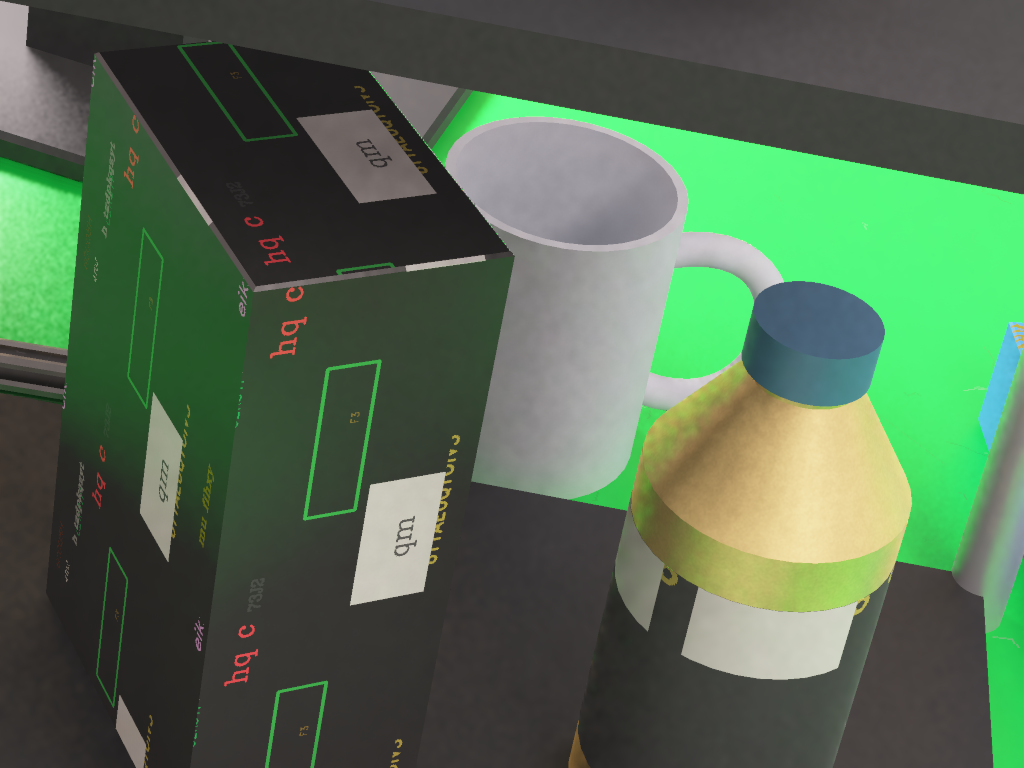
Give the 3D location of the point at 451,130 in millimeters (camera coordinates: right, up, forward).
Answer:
(-21, 87, 1006)

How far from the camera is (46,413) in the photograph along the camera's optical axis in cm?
82.1

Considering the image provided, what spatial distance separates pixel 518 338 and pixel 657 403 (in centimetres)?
6.4

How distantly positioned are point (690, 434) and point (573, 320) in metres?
0.15

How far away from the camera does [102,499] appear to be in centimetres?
70.7

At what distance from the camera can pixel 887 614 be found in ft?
2.65

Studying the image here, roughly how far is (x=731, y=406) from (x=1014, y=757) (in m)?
0.18

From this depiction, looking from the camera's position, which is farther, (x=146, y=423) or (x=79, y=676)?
(x=79, y=676)

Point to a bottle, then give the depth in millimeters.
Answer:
(752,554), 656 millimeters

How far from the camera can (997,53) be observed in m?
0.51

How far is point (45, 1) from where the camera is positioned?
0.50m

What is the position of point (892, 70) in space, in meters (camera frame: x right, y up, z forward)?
(0.065, 0.054, 0.502)

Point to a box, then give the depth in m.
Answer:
(266, 409), 0.621 m

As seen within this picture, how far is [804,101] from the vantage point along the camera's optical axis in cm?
49.6

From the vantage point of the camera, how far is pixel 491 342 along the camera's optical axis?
639 mm

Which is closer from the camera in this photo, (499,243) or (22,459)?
(499,243)

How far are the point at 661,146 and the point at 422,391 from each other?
39.6cm

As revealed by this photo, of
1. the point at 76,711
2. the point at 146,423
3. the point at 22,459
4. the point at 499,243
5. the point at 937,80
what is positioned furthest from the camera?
the point at 22,459

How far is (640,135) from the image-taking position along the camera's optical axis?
102.3cm
